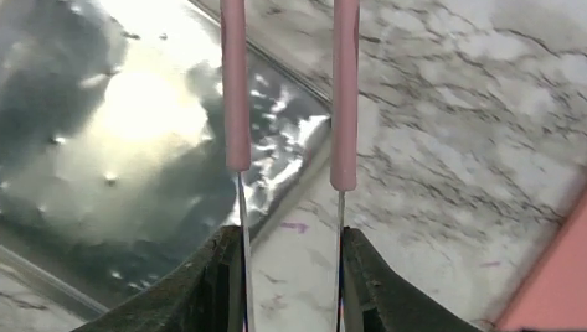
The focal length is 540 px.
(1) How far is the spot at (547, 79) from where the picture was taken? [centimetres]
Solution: 27.7 centimetres
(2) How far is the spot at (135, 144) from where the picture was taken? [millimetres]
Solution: 287 millimetres
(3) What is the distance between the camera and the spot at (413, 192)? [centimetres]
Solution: 29.7 centimetres
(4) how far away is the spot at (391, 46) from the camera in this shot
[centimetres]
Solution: 27.3 centimetres
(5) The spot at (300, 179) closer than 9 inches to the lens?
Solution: no
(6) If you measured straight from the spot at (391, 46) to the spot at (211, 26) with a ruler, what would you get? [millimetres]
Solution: 91 millimetres
